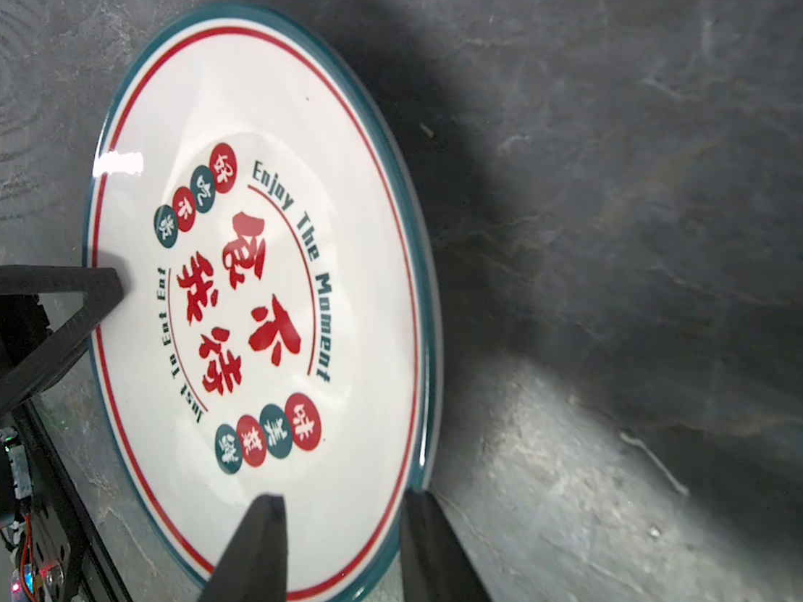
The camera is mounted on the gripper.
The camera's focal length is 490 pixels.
The top plate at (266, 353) is on the left or the right of the end effector? Reply in plain English.
Relative to the end effector, the top plate falls on the left.
Question for the scene: gripper goes 0.04 metres ahead in its facing direction — is the top plate still beyond it? Yes or no?
Yes.
